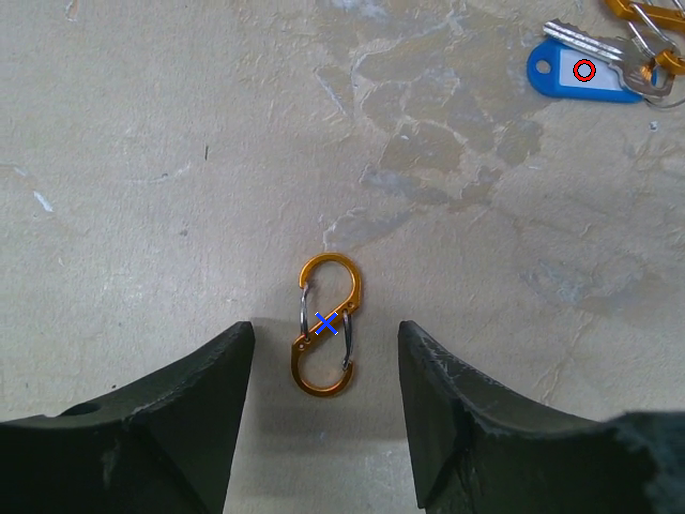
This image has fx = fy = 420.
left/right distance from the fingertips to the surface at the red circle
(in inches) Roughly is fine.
4 to the right
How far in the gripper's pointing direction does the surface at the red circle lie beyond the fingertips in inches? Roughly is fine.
3
